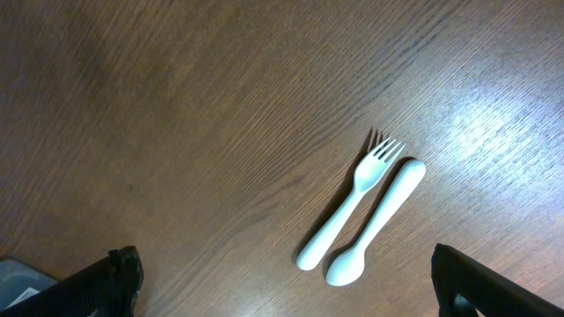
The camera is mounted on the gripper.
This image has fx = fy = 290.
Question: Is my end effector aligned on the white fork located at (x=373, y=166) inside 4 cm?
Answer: no

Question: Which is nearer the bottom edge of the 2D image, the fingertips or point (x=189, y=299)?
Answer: point (x=189, y=299)

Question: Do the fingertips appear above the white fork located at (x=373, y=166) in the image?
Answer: no

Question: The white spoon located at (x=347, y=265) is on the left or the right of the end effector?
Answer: right

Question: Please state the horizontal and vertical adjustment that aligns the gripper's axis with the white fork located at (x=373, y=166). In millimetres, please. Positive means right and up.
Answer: 82, -42

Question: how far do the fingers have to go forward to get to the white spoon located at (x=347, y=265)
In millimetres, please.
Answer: 147

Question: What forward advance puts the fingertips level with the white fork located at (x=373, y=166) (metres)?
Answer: 0.156

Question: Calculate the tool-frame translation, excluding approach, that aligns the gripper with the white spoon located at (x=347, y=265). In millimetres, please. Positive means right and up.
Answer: 69, -150

